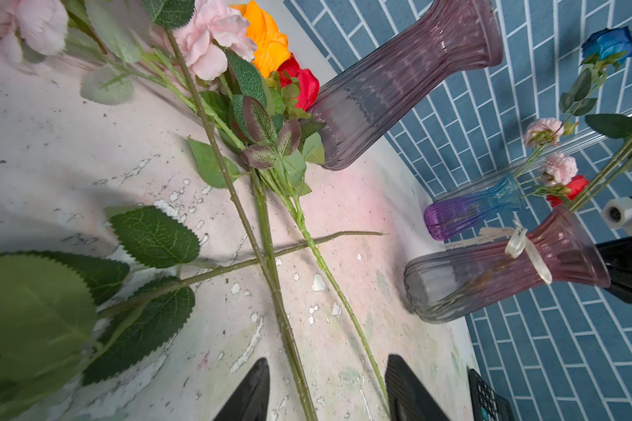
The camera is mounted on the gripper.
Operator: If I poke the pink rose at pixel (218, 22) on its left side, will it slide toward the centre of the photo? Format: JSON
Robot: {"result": "yes"}
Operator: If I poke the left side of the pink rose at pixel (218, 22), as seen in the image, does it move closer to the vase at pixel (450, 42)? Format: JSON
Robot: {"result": "yes"}
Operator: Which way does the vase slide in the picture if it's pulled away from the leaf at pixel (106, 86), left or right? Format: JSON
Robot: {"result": "right"}
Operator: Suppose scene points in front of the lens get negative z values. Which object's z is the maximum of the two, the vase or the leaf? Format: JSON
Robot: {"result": "the leaf"}
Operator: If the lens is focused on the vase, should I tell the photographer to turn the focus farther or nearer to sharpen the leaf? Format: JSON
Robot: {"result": "nearer"}
